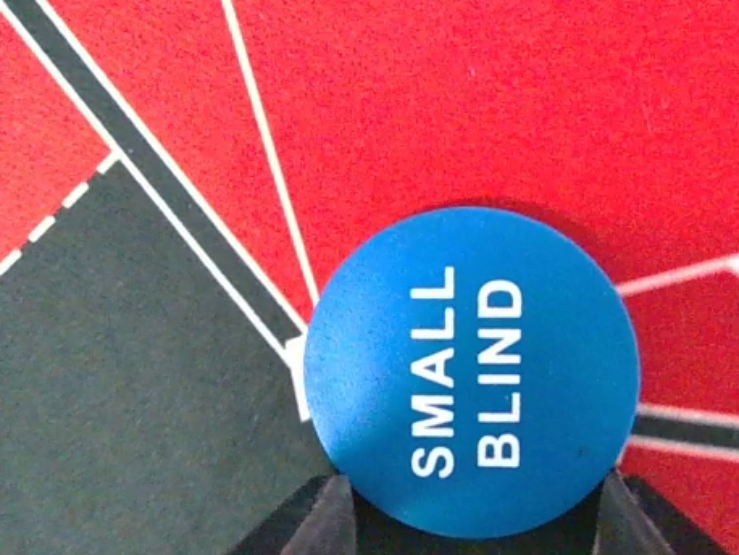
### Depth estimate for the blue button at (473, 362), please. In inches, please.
3

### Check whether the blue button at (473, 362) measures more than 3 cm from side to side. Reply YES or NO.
YES

